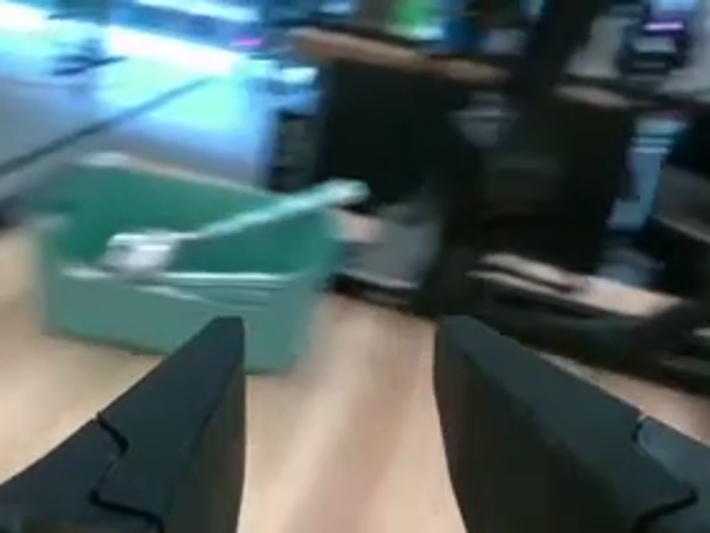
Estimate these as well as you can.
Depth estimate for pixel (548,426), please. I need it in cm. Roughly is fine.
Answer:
8 centimeters
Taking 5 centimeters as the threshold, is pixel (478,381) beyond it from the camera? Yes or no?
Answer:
Yes
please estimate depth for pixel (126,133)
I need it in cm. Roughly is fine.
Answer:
352 centimeters
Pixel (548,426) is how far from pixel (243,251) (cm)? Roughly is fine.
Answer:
53 centimeters
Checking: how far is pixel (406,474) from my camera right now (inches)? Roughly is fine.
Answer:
19 inches
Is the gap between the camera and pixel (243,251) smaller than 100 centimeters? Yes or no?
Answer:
Yes
